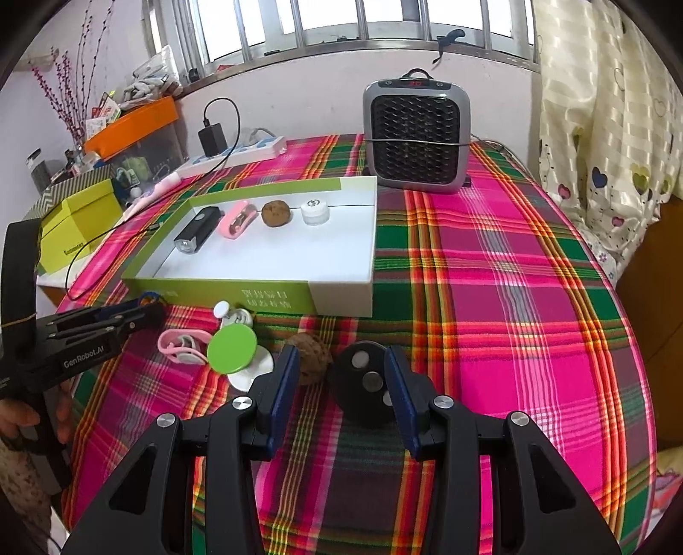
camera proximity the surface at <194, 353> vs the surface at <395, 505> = The surface at <395, 505>.
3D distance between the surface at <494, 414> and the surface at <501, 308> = 7.9 centimetres.
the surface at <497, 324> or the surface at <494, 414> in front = The surface at <494, 414>.
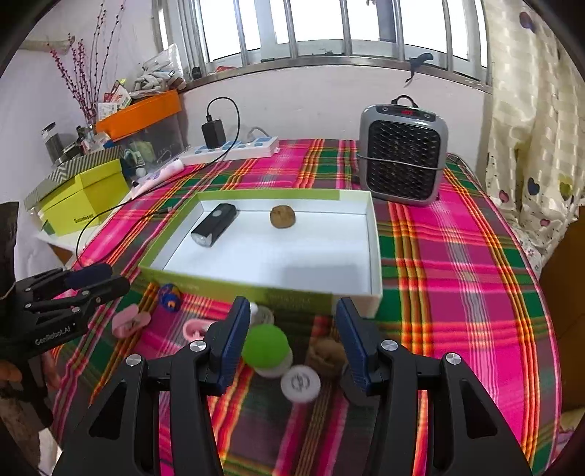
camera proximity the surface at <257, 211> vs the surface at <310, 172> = The surface at <257, 211>.
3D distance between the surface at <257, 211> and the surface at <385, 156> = 18.2 centimetres.
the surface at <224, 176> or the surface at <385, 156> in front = The surface at <385, 156>.
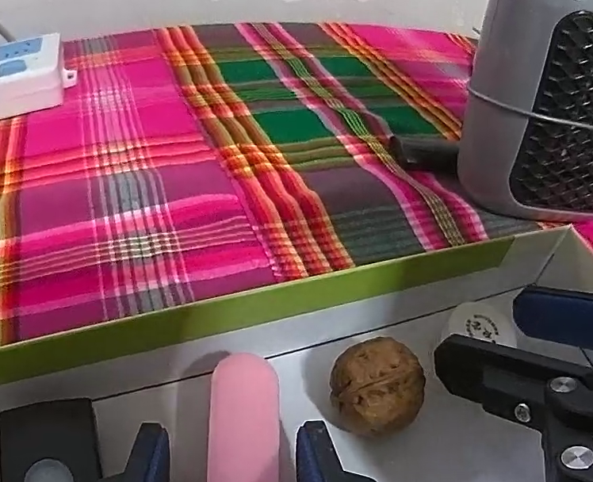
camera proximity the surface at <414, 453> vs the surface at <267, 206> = The surface at <414, 453>.
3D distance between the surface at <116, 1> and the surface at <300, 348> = 37.8 centimetres.
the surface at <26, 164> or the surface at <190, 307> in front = The surface at <190, 307>.
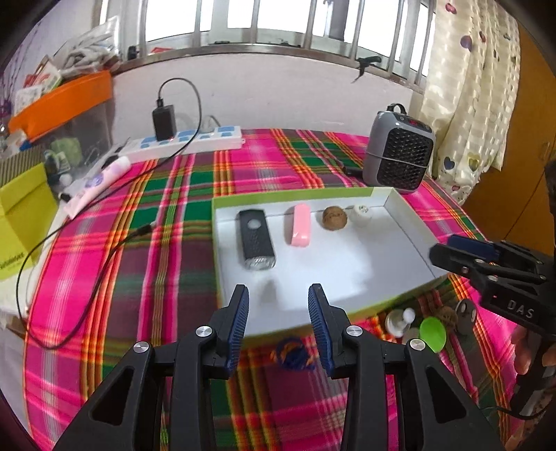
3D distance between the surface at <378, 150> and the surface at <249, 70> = 37.3 centimetres.
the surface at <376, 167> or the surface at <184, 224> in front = The surface at <184, 224>.
